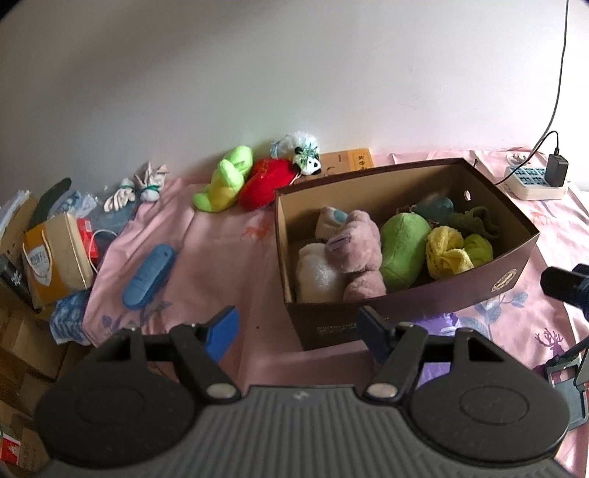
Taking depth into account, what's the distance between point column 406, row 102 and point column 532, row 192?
My estimate is 351 mm.

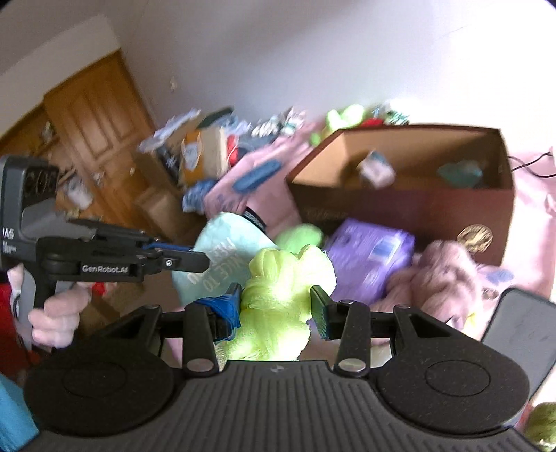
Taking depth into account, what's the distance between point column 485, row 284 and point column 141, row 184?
My estimate is 2651 mm.

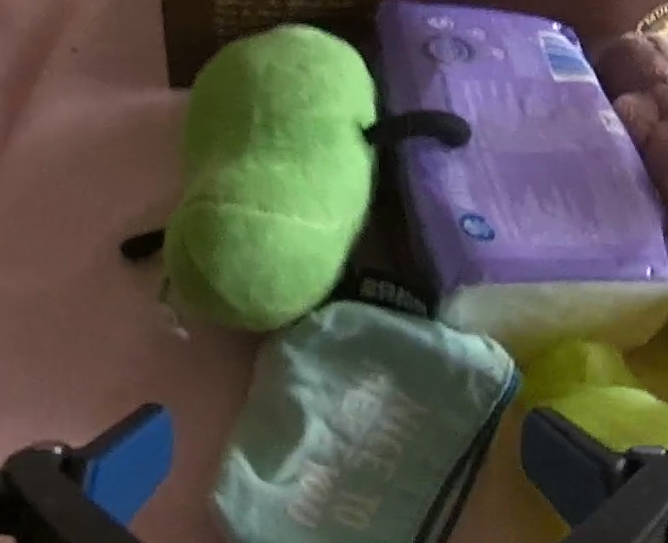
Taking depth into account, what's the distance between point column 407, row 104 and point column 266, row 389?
My estimate is 113 mm.

